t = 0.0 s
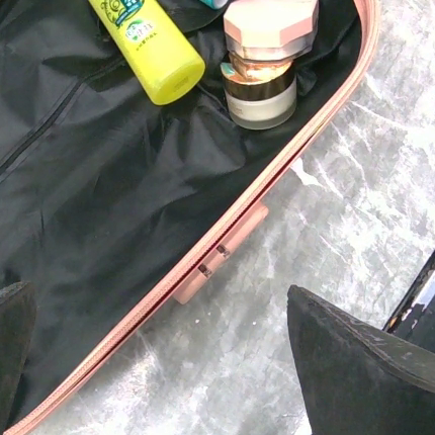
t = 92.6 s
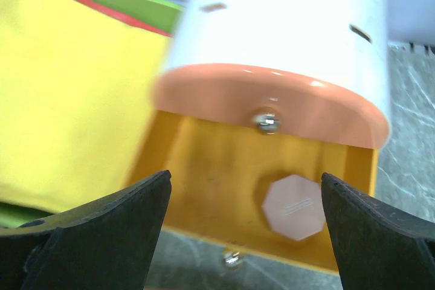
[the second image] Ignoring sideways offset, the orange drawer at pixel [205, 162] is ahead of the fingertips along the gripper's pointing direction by 10 cm.
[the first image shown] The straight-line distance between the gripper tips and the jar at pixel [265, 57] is 23 cm.
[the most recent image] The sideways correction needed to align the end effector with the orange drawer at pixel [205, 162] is 5 cm left.
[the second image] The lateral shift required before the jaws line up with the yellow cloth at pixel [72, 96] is 23 cm left.
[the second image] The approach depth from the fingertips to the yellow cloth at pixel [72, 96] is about 18 cm.
